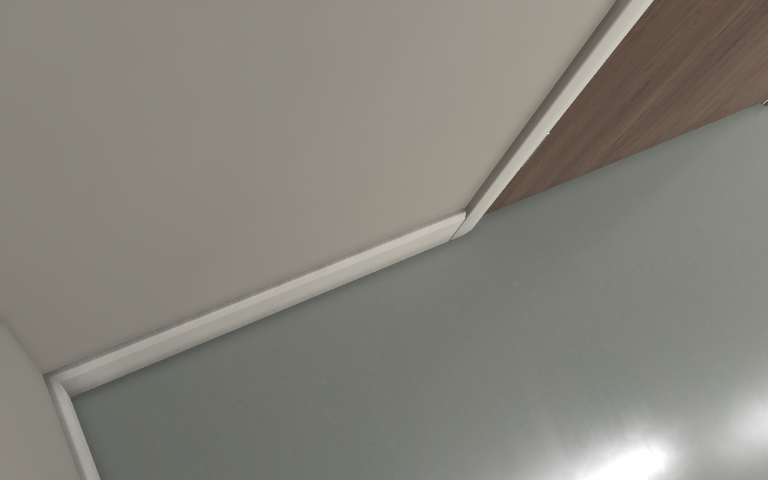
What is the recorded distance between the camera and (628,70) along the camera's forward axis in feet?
3.079

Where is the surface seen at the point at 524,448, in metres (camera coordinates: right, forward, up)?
(0.217, 1.089, -0.322)

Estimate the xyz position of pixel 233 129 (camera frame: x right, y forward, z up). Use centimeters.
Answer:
(-12.6, 58.9, 9.2)

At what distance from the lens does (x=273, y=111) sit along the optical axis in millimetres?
594

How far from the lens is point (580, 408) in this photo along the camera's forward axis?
1.140 m

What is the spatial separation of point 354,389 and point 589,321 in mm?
433

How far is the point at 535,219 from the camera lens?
4.186 feet

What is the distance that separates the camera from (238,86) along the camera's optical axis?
53.8cm

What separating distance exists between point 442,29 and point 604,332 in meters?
0.764

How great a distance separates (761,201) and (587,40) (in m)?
0.853

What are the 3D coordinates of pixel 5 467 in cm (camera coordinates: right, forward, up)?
(-23.6, 43.9, -14.2)

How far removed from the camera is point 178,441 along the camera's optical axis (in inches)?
38.42

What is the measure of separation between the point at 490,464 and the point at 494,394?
108mm

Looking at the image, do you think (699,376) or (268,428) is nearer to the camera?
(268,428)

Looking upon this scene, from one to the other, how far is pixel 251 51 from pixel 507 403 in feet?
2.556

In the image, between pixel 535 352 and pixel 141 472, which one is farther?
pixel 535 352

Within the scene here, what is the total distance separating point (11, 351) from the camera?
67.9 cm

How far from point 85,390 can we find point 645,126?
0.997m

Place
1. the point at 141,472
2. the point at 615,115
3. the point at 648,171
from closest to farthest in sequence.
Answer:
1. the point at 141,472
2. the point at 615,115
3. the point at 648,171

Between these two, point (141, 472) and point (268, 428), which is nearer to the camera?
point (141, 472)

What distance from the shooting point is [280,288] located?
1.004m

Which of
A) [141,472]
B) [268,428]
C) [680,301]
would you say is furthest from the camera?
[680,301]

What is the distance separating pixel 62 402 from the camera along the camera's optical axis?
87.4 cm
